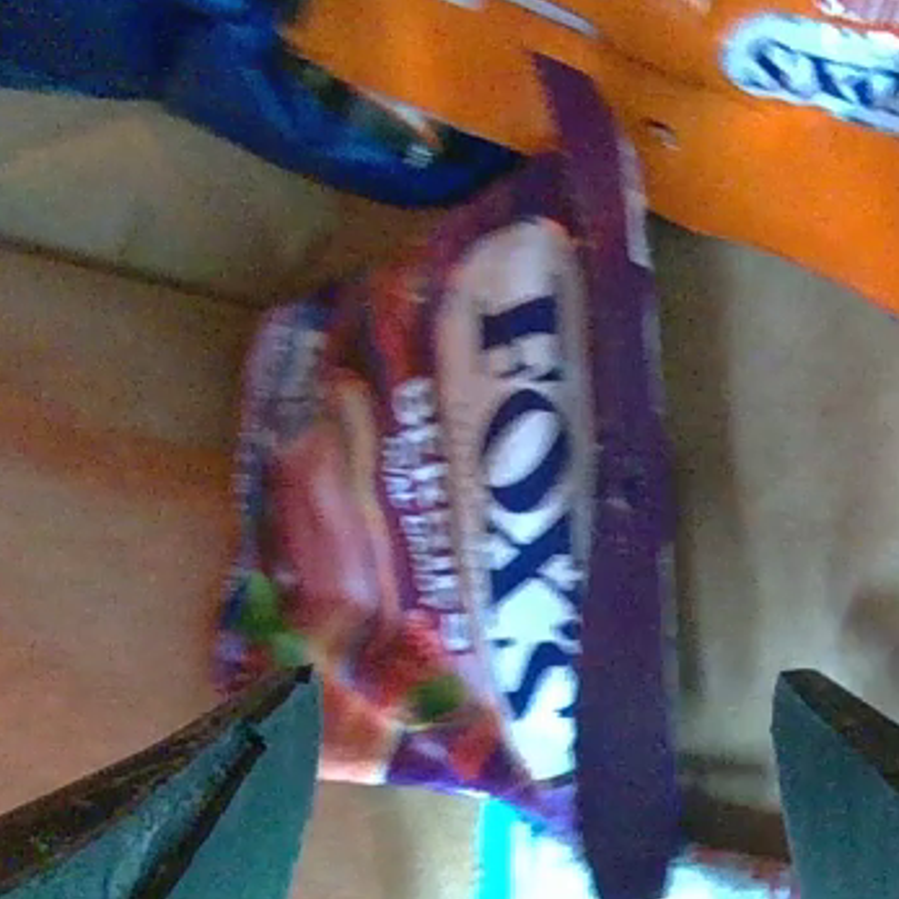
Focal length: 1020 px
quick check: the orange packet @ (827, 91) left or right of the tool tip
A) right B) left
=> A)
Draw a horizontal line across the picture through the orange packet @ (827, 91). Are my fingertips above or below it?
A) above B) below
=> B)
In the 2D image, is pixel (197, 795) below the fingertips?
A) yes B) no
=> A)
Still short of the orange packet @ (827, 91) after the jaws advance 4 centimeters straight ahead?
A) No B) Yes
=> B)
